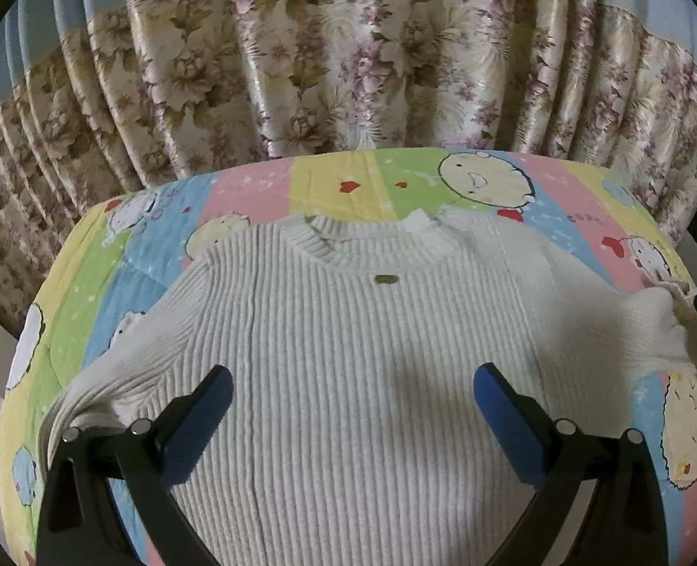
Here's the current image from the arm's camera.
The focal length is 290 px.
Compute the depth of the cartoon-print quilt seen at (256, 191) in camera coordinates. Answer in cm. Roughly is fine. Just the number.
35
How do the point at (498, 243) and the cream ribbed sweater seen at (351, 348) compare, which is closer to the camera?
cream ribbed sweater seen at (351, 348)
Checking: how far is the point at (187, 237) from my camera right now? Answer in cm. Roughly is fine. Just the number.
30
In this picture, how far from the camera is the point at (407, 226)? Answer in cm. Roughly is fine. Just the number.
28
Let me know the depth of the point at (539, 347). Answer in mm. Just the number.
187
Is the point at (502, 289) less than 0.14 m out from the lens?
no
